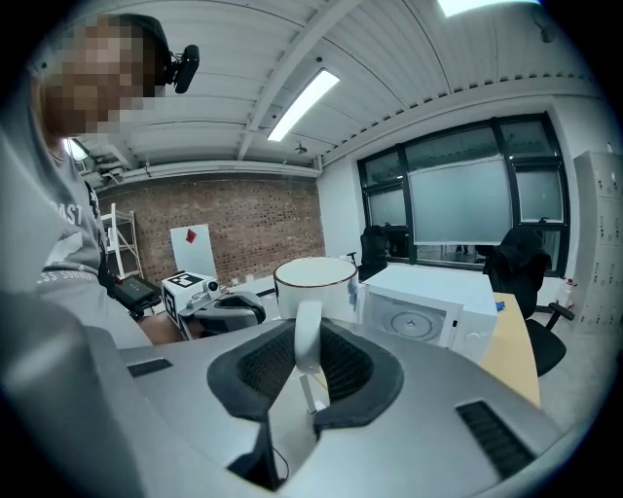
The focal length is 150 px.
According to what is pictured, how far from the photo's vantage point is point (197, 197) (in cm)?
220.9

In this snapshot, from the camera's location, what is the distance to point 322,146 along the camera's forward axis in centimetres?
276.8

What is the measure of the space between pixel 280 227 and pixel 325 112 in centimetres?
231.8

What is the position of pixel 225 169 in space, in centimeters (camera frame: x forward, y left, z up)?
(225.8, 152.1, 139.3)

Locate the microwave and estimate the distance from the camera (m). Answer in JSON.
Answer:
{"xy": [443, 298], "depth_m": 0.338}

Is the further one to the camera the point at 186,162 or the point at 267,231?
the point at 267,231

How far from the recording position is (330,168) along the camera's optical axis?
3.251m

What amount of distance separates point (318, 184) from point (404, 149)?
7.051 ft

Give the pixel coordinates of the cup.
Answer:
(314,276)

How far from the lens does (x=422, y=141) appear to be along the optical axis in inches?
73.23

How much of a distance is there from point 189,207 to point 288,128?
2116mm

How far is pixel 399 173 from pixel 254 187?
2.900 metres

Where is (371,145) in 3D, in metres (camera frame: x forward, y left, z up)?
(2.313, -1.146, 1.901)

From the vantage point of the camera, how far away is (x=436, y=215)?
202.0cm

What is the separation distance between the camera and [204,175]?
7.361 ft

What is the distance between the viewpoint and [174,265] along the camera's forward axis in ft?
6.511

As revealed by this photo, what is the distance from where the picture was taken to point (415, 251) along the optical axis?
2.422 meters

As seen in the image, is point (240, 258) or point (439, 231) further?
point (240, 258)
